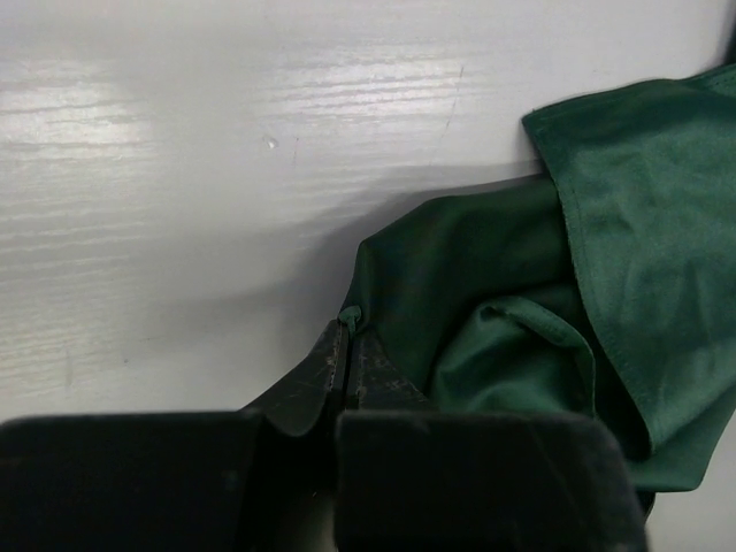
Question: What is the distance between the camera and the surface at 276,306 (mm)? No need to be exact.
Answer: 172 mm

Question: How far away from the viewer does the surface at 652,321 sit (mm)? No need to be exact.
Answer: 215 mm

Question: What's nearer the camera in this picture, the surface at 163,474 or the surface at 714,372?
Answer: The surface at 163,474

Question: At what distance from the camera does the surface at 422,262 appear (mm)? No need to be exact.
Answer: 174 mm

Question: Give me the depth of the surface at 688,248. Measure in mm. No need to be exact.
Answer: 216 mm

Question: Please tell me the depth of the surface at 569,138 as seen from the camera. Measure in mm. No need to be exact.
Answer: 188 mm

